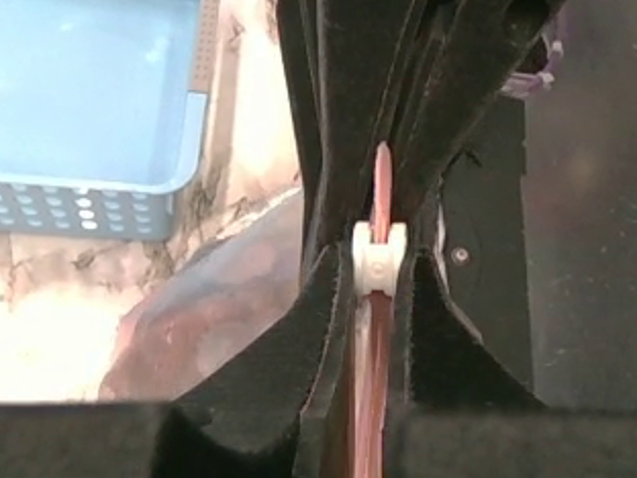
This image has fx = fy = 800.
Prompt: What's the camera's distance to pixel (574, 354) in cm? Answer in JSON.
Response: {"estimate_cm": 51.2}

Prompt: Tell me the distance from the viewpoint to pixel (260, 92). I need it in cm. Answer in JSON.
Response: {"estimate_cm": 56.3}

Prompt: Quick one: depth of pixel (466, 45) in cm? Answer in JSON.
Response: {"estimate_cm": 13.1}

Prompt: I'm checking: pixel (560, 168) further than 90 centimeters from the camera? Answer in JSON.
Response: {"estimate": false}

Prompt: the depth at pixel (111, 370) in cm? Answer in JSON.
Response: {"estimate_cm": 46.0}

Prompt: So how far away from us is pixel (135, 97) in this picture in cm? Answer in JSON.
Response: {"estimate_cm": 54.2}

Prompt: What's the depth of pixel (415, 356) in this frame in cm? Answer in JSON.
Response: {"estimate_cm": 9.3}

